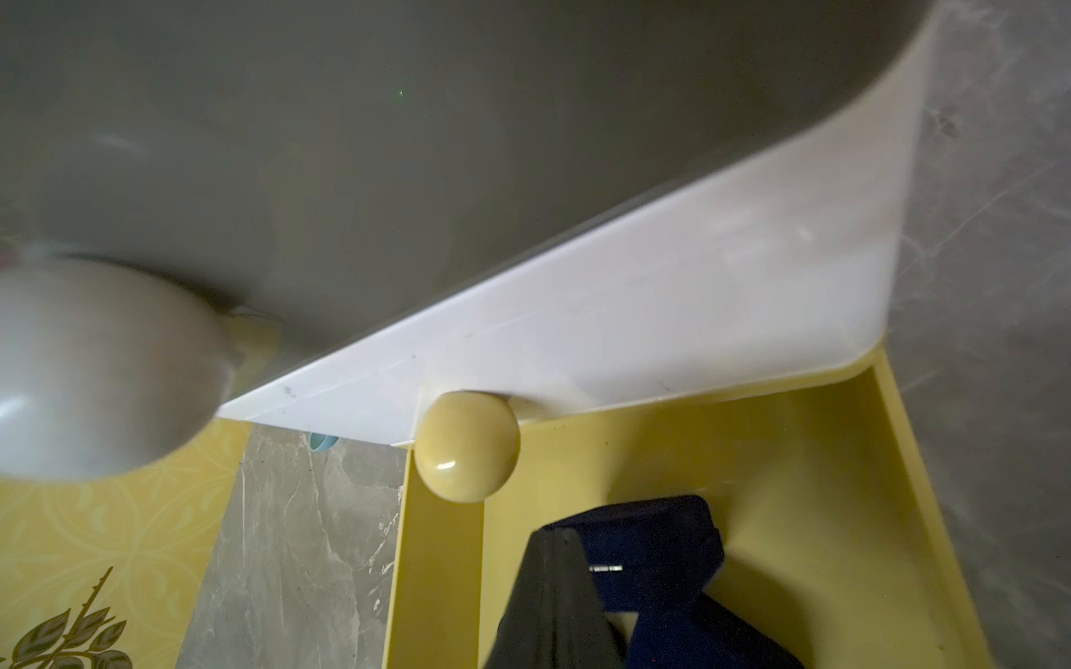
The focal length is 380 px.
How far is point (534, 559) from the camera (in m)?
0.081
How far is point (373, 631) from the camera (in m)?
0.257
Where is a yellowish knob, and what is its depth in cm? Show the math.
Position in the image: (466, 449)
Opposite edges: (414, 447), (519, 447)
Apparent size = 519 - 414 = 105 px
Real size ≈ 2.8 cm
Depth = focal length * real size / apparent size = 380 * 2.8 / 105 = 10.1 cm
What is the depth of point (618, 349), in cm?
7.7
